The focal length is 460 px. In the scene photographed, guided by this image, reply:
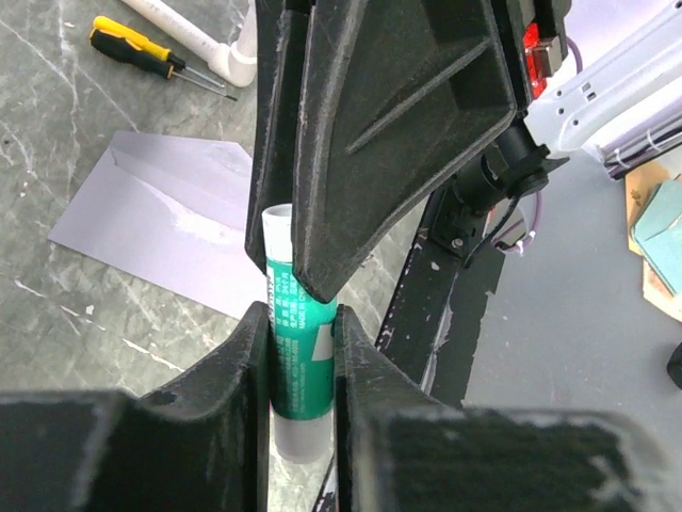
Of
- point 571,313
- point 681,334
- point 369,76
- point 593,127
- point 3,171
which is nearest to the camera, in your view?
point 369,76

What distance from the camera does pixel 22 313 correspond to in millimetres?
366

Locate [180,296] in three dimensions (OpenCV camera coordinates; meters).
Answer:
(-0.150, 0.037, 0.425)

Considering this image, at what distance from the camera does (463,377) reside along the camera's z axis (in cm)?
51.8

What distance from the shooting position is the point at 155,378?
15.36 inches

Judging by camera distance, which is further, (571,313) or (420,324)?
(571,313)

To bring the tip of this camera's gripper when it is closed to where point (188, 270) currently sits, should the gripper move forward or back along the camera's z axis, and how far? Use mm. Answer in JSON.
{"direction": "forward", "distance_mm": 286}

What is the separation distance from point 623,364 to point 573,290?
0.396 feet

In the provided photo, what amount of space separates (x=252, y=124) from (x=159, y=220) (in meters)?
0.17

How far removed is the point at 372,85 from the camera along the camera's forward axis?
0.373ft

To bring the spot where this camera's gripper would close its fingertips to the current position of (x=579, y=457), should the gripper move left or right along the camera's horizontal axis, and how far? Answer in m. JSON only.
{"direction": "right", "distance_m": 0.027}

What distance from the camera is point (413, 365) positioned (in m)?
0.50

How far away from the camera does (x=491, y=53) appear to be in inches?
4.75

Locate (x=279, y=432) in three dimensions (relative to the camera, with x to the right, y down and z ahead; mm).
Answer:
(-18, 51, 132)

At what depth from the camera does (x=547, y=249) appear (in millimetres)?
661

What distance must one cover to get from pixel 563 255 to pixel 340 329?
0.64m

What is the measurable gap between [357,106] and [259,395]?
7.2cm

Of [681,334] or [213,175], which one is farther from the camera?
[681,334]

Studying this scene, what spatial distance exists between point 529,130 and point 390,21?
434 millimetres

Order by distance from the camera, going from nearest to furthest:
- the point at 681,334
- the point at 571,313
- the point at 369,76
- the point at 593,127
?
the point at 369,76
the point at 593,127
the point at 571,313
the point at 681,334

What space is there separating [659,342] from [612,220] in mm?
200

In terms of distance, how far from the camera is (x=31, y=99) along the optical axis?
1.424 feet

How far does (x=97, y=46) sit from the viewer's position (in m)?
0.47

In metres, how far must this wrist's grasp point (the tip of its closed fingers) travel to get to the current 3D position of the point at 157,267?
0.32

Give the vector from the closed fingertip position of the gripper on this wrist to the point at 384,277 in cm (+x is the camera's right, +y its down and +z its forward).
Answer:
(5.9, 0.7, 38.0)

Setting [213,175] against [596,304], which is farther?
[596,304]

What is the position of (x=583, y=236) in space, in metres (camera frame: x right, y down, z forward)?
(0.368, -0.030, 0.707)
